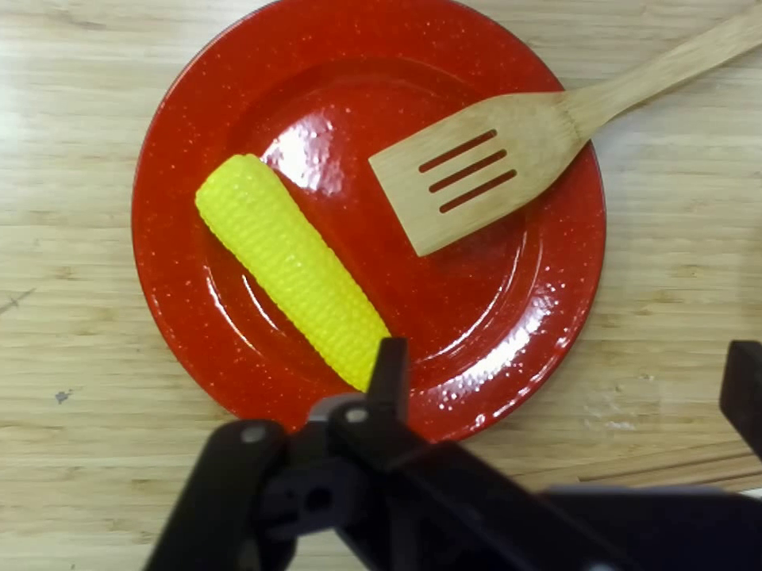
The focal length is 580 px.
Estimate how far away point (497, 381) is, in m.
0.33
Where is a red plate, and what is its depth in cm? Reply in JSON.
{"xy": [172, 262], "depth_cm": 31.4}
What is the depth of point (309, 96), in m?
0.32
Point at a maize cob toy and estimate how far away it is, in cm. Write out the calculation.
Location: (295, 274)
Opposite edges: (270, 297), (328, 247)
Apparent span = sqrt((328 - 270)^2 + (297 - 247)^2) = 77 px
Physical span: about 3.9 cm
Distance from the camera = focal length * physical span / apparent span = 580 * 3.9 / 77 = 29.4 cm
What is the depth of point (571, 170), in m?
0.32
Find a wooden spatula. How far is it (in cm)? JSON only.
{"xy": [541, 143], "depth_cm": 30.5}
